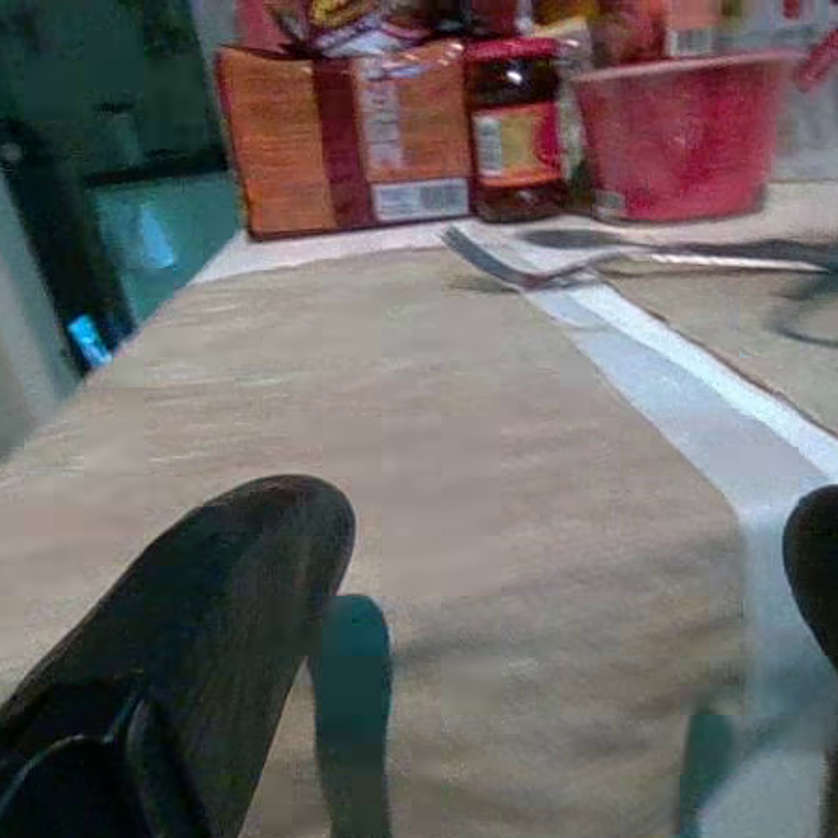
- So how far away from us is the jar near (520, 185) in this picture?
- 47 cm
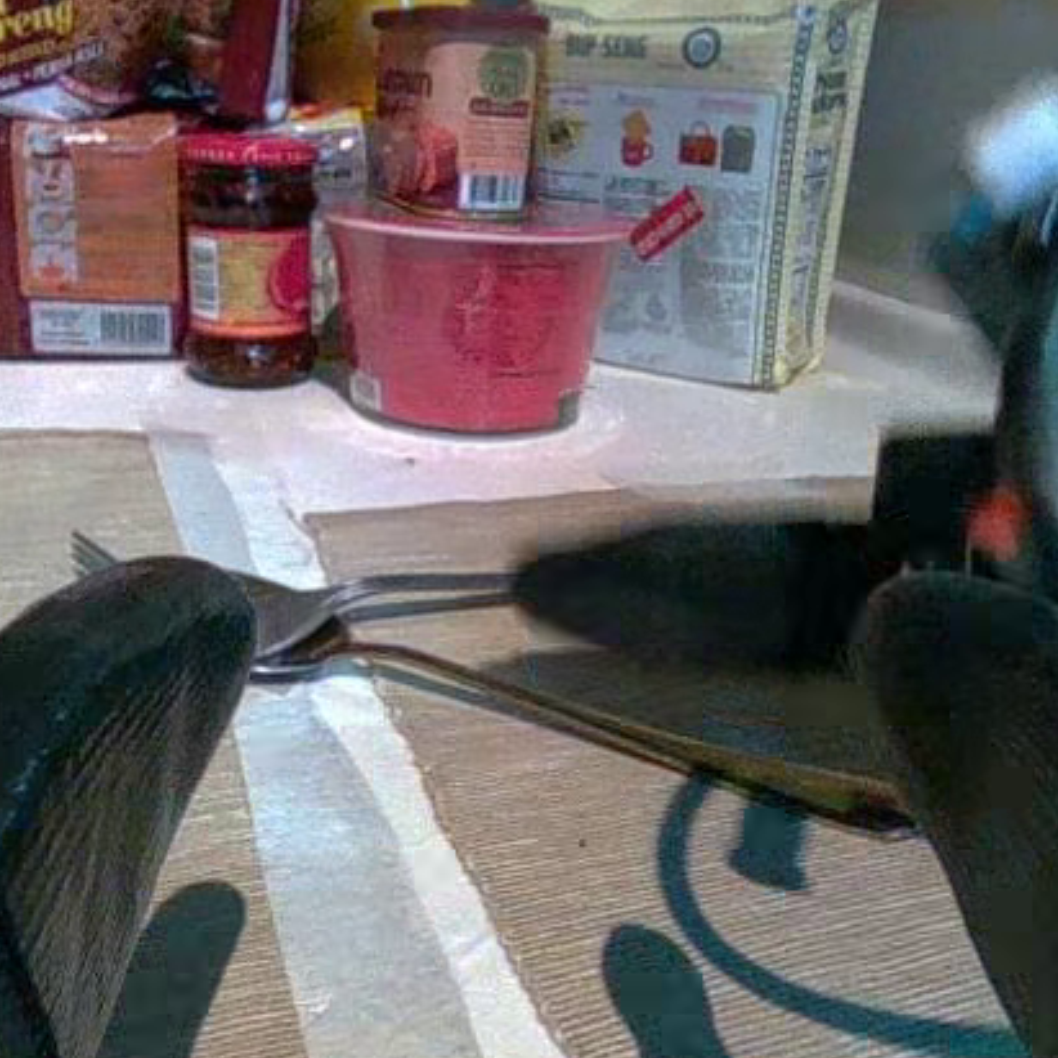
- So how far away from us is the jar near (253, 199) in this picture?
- 44 cm
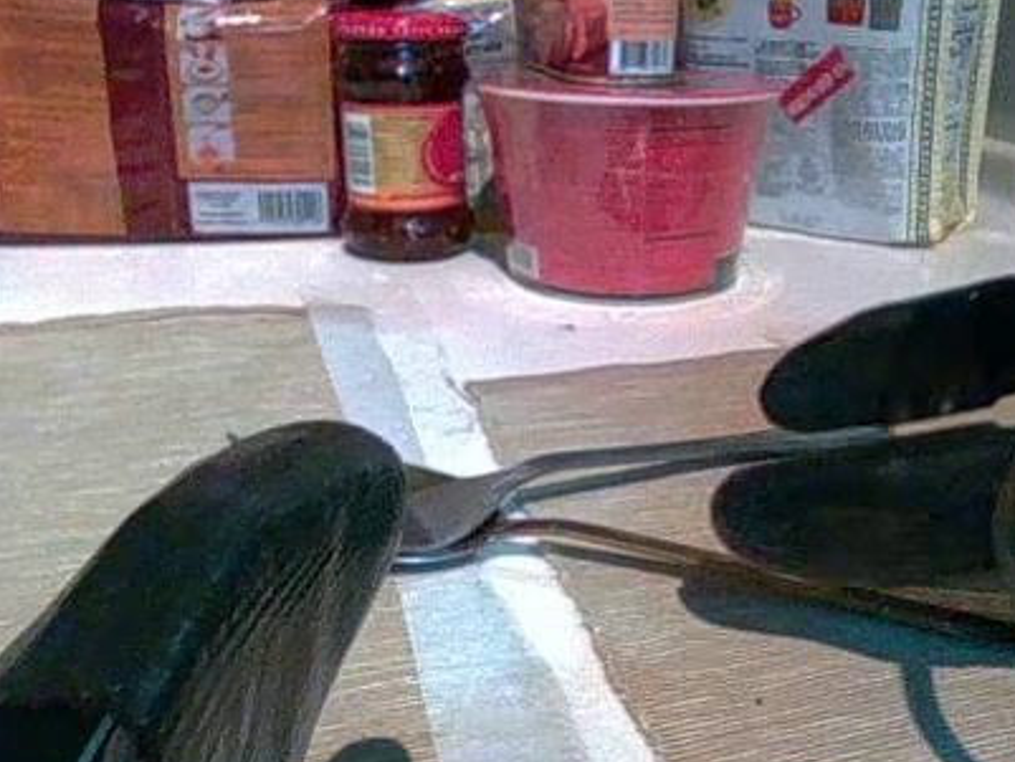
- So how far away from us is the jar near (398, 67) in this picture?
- 43 cm
